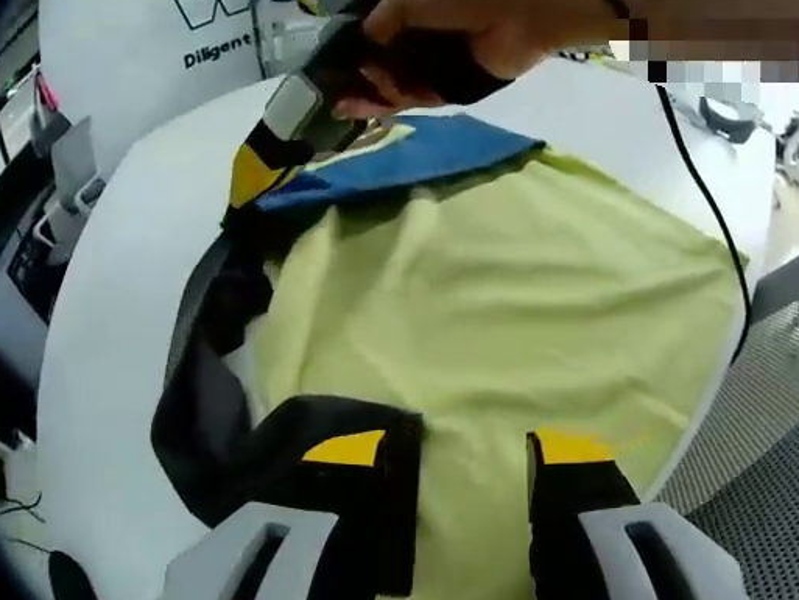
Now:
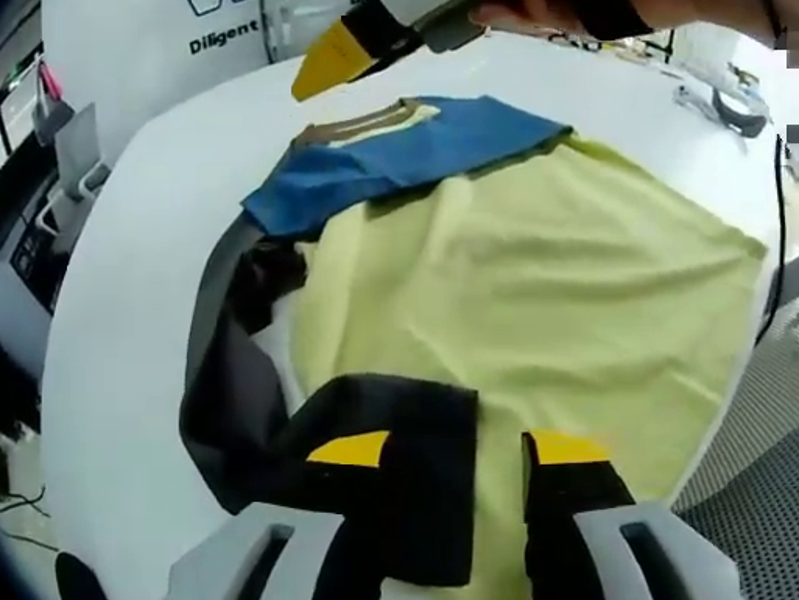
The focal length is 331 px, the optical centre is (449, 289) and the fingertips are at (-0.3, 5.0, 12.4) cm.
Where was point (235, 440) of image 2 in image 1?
[204, 455]
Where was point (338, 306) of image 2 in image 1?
[299, 329]
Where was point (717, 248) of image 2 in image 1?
[694, 261]
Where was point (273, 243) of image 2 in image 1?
[239, 270]
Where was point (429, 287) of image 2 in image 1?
[386, 310]
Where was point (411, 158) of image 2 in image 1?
[380, 176]
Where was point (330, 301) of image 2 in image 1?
[292, 324]
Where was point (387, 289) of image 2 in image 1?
[347, 312]
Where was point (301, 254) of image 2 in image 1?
[267, 277]
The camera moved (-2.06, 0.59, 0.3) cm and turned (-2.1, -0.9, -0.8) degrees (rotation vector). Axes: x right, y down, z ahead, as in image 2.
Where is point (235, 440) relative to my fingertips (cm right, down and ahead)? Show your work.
Match in image 1: (204, 455)
Lens distortion: too large to triangulate
Estimated depth: about 9.7 cm
Right of the camera: about -8.1 cm
Down from the camera: about 5.7 cm
From the fingertips = (right, down, depth) - fingertips = (-8.1, 5.7, 9.7) - (-0.3, 5.0, 12.4) = (-7.8, 0.7, -2.7) cm
Would closing now pinch that exact spot? no
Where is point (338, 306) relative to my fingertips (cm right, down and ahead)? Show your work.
Match in image 1: (299, 329)
Lens distortion: too large to triangulate
Estimated depth: about 16.3 cm
Right of the camera: about -5.7 cm
Down from the camera: about 0.9 cm
From the fingertips = (right, down, depth) - fingertips = (-5.7, 0.9, 16.3) - (-0.3, 5.0, 12.4) = (-5.4, -4.1, 3.9) cm
Would closing now pinch that exact spot? no
